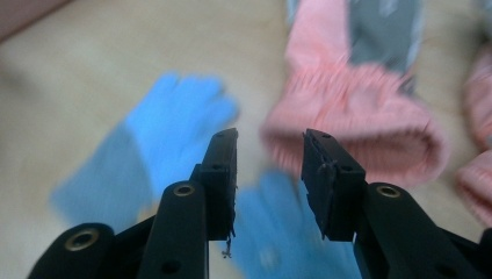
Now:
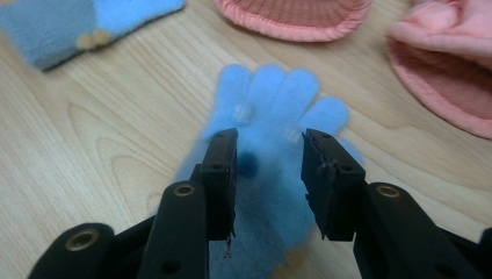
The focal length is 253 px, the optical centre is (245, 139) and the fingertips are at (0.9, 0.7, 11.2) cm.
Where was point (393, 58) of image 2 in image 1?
[468, 197]
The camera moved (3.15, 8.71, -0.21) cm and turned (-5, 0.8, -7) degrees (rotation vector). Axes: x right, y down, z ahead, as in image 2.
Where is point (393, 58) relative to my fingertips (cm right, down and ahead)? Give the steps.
Match in image 1: (468, 197)
Lens distortion: small
With the camera's turn undone = (468, 197) rotated by (5, -0.8, 7) degrees = (450, 199)
Disparity in y = 199 − 58 = 141 px
Pixels from centre = 199 − 139 = 60 px
Depth = (focal length × move down − pixels from centre × move ahead) / disparity = (253 × 8.71 − 60 × (-0.21)) / 141 = (2203.63 − (-12.6)) / 141 = 2216.23 / 141 = 15.7 cm
Right of the camera = (x − centre x) × depth / focal length = (393 − 245) × 15.7 / 253 = 9.2 cm
Down from the camera = (y − centre y) × depth / focal length = (58 − 139) × 15.7 / 253 = -5.0 cm
From the fingertips = (right, down, depth) − fingertips = (9.2, -5.0, 15.7) − (0.9, 0.7, 11.2) = (8.3, -5.7, 4.5) cm
Is that point where the fingertips would close? no
